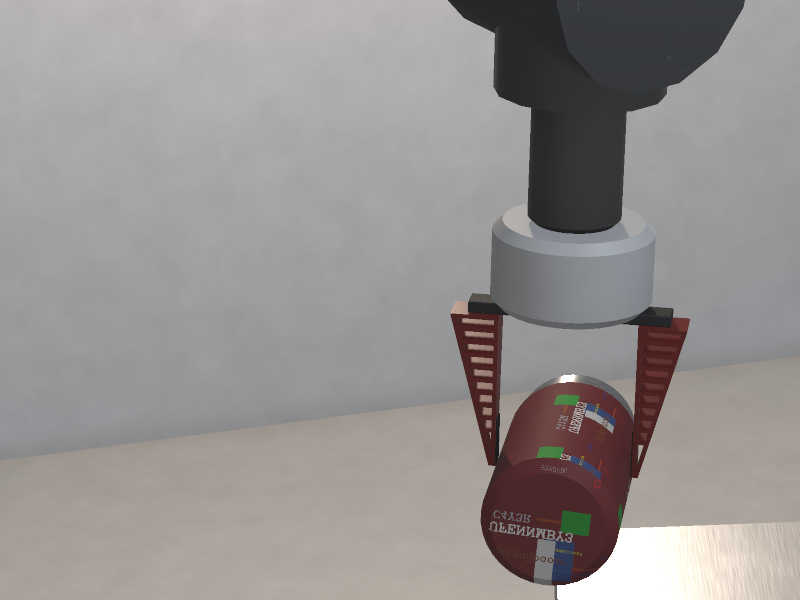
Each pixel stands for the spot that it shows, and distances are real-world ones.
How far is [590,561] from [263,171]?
2587mm

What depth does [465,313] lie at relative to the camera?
1408 millimetres

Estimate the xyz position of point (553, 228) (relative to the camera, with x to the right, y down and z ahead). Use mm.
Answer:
(75, -35, 1371)

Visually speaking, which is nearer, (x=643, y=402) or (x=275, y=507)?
(x=643, y=402)

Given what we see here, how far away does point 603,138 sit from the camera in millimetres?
1355

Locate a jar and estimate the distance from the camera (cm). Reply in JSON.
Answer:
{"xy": [560, 482], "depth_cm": 136.8}

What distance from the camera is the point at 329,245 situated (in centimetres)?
399.5

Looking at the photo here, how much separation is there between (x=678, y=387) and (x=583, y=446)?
108.44 inches

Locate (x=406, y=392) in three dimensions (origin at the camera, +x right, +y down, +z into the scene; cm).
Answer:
(1.0, 13.6, 411.0)

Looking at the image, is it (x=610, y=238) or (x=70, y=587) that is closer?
(x=610, y=238)

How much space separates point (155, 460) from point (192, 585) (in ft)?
1.21

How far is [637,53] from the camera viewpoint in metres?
1.31

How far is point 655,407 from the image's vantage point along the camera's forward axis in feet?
4.62

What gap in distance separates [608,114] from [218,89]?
2.55 metres

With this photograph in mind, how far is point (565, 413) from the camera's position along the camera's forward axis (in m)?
1.43

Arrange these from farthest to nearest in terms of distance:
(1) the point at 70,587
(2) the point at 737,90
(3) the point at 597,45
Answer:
(2) the point at 737,90, (1) the point at 70,587, (3) the point at 597,45

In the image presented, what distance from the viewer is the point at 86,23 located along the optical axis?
12.472 feet

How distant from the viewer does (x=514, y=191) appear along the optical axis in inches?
157.87
